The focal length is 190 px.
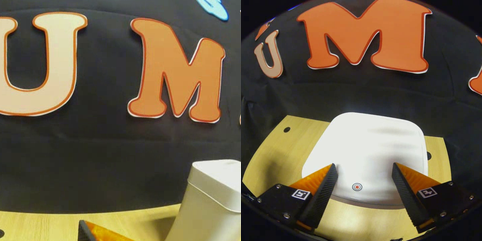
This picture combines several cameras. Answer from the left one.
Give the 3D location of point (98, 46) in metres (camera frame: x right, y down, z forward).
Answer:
(-0.034, -0.186, 0.401)

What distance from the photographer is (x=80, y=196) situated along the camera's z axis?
0.483 m

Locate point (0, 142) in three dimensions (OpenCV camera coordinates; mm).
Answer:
(-273, 57, 371)

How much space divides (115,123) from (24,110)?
212 millimetres

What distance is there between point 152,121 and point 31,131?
298 millimetres

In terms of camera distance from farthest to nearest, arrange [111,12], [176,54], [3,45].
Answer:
[176,54], [111,12], [3,45]

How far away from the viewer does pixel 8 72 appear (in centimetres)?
34.7

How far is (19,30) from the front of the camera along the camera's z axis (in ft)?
1.101

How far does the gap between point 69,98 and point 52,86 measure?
46 mm

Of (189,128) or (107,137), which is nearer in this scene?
(107,137)

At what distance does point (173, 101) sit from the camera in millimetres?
496

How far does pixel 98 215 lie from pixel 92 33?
0.558 meters

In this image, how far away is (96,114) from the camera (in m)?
0.436

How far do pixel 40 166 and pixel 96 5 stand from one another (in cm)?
47.0

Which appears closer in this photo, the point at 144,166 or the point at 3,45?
the point at 3,45

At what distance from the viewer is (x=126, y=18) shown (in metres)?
0.409

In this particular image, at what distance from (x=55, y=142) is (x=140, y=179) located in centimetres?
27.9

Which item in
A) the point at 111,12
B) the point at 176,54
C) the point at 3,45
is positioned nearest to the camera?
the point at 3,45

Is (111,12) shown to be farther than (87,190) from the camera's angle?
No

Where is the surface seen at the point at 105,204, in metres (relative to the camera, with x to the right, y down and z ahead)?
(-0.027, 0.275, 0.520)

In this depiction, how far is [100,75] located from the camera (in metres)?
0.418

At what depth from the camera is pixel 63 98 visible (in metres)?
0.399

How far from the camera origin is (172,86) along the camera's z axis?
48.3 centimetres
